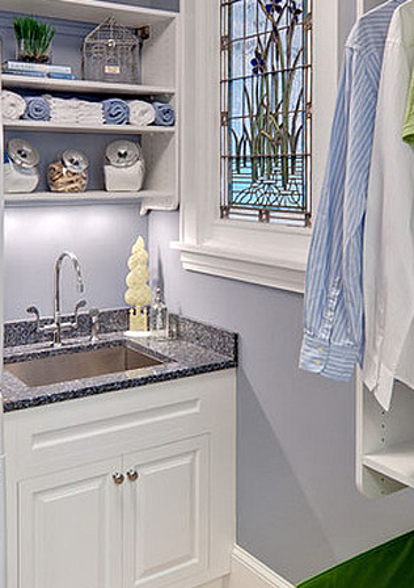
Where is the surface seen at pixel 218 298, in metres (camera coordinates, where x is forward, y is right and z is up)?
(2.80, 0.04, -0.02)

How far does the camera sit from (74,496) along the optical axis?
2376 mm

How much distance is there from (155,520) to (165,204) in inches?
47.0

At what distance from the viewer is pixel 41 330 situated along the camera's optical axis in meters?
2.89

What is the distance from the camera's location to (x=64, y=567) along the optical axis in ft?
7.79

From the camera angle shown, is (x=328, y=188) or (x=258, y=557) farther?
(x=258, y=557)

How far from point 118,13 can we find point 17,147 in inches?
24.5

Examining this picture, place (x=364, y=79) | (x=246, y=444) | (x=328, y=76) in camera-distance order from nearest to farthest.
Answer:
1. (x=364, y=79)
2. (x=328, y=76)
3. (x=246, y=444)

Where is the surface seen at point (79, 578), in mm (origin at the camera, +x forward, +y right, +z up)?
(2406, -417, -926)

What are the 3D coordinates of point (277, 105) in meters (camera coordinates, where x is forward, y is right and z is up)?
(2.59, 0.24, 0.63)

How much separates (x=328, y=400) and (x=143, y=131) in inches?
48.1

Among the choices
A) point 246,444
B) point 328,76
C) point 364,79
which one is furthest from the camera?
point 246,444

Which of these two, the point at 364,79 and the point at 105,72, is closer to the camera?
the point at 364,79

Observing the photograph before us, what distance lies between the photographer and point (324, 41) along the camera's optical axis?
230 cm

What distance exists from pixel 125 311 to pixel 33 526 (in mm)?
1052

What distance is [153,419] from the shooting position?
2.54 meters

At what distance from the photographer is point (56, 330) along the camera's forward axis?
2812mm

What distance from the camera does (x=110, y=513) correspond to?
8.07 feet

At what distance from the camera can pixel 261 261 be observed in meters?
2.51

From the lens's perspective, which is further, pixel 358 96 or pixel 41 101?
pixel 41 101

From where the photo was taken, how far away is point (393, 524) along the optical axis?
2.15 metres

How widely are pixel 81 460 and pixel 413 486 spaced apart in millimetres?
1224

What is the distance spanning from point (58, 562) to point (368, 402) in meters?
1.29
